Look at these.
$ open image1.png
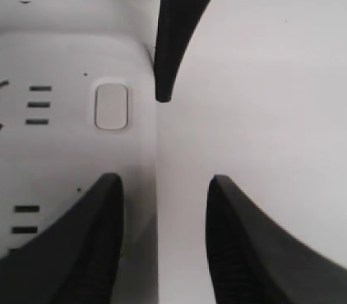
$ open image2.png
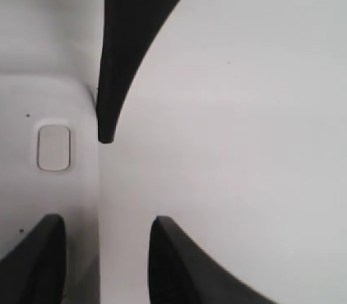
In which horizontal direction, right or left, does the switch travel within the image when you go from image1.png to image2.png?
Left
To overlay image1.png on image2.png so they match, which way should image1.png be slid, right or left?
Left
